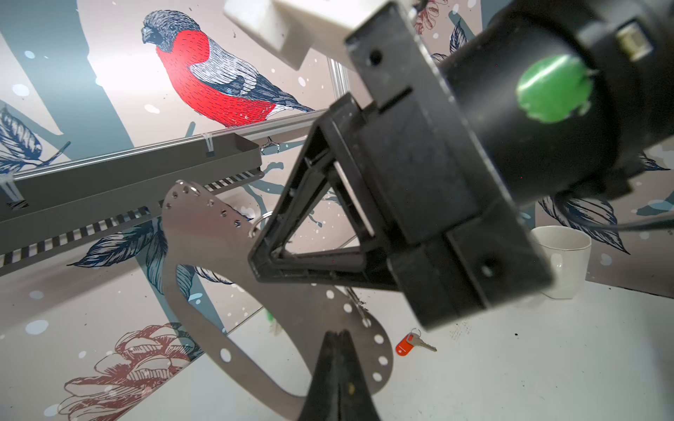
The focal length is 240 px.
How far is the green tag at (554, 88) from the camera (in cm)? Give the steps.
True span ≈ 1.6 cm
Edges: (546, 58), (562, 119)
Span in pixels = sqrt((562 - 546)^2 + (119 - 58)^2) = 63 px
Distance from the camera = focal length * true span / span in pixels = 240 * 1.6 / 63 = 6.1 cm
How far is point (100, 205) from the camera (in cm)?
31.9
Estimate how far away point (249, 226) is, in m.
0.16
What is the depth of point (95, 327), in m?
0.45
